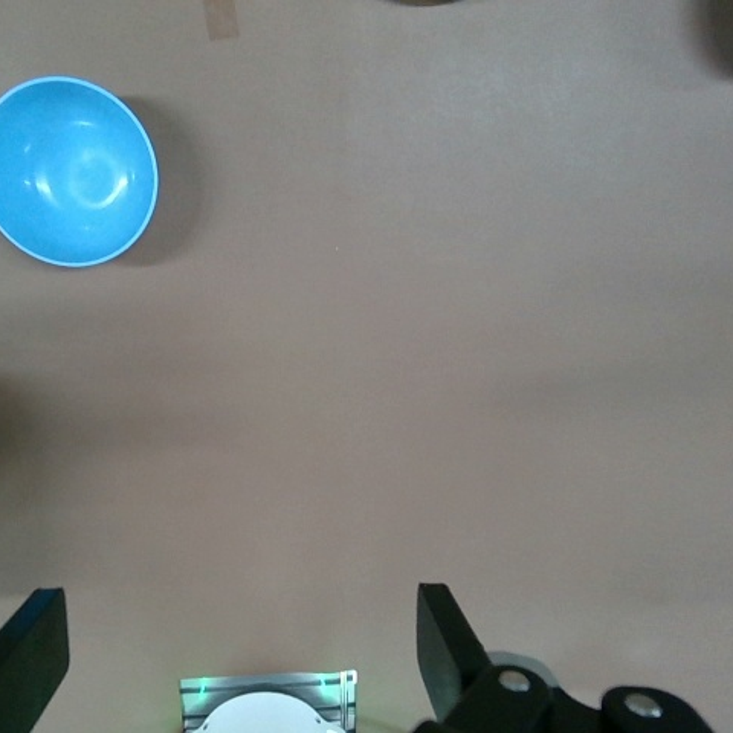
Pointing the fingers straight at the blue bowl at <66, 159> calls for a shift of 16.6 cm left and 20.7 cm up.
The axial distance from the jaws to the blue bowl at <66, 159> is 33.2 cm.
